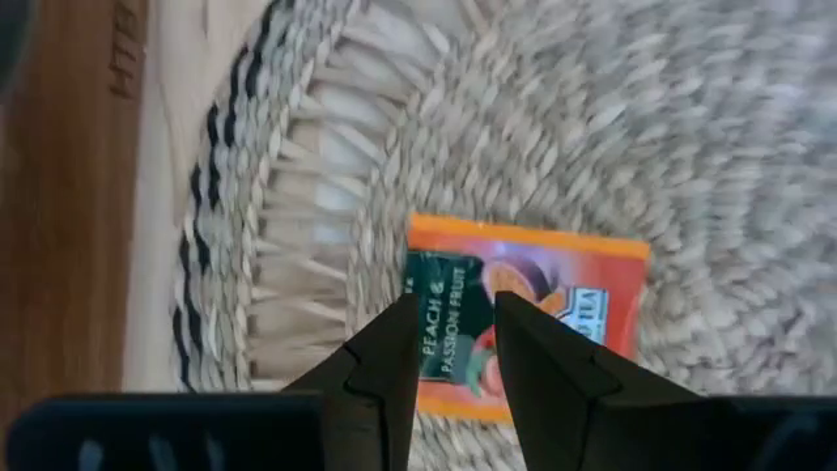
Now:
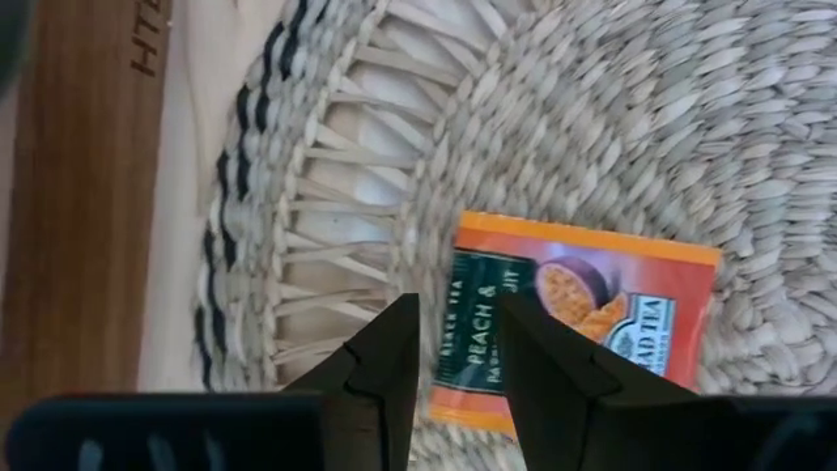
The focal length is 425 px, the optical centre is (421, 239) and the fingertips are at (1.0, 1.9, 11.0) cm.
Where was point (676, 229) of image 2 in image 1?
[611, 226]
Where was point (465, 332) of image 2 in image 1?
[420, 325]
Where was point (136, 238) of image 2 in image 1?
[118, 246]
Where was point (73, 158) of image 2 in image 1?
[56, 176]
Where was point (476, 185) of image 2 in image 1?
[426, 190]
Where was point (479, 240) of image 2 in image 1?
[431, 241]
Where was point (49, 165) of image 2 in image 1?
[31, 181]
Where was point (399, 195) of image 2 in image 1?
[356, 201]
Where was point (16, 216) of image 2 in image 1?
[4, 229]
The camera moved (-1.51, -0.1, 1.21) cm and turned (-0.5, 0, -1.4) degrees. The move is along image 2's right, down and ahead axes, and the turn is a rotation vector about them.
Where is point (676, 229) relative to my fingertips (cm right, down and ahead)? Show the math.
In image 1: (611, 226)
Lens distortion: small
Corrected for the turn = (611, 226) rotated by (0.5, 0, 1.4) degrees = (611, 227)
Shift in x = 611 - 676 = -65 px
Pixels from centre = 611 - 421 = 190 px
Depth = (focal length × move right - pixels from centre × move ahead) / shift = (425 × (-1.51) - 190 × 1.21) / (-65) = (-641.75 - 229.9) / (-65) = -871.65 / (-65) = 13.4 cm
Right of the camera = (x - centre x) × depth / focal length = (676 - 421) × 13.4 / 425 = 8.0 cm
Down from the camera = (y - centre y) × depth / focal length = (229 - 239) × 13.4 / 425 = -0.3 cm
Offset = (right, down, depth) - fingertips = (8.0, -0.3, 13.4) - (1.0, 1.9, 11.0) = (7.0, -2.2, 2.4) cm
Between the fingers? no
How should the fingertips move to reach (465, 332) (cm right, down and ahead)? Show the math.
In image 1: (420, 325)
Lens distortion: small
Corrected for the turn = (420, 325) rotated by (0.5, 0, 1.4) degrees = (418, 321)
Shift in x = 418 - 465 = -47 px
Pixels from centre = 418 - 421 = -3 px
Depth = (focal length × move right - pixels from centre × move ahead) / shift = (425 × (-1.51) - (-3) × 1.21) / (-47) = (-641.75 - (-3.63)) / (-47) = -638.12 / (-47) = 13.6 cm
Right of the camera = (x - centre x) × depth / focal length = (465 - 421) × 13.6 / 425 = 1.4 cm
Down from the camera = (y - centre y) × depth / focal length = (332 - 239) × 13.6 / 425 = 3.0 cm
Offset = (right, down, depth) - fingertips = (1.4, 3.0, 13.6) - (1.0, 1.9, 11.0) = (0.4, 1.1, 2.6) cm
Between the fingers? no
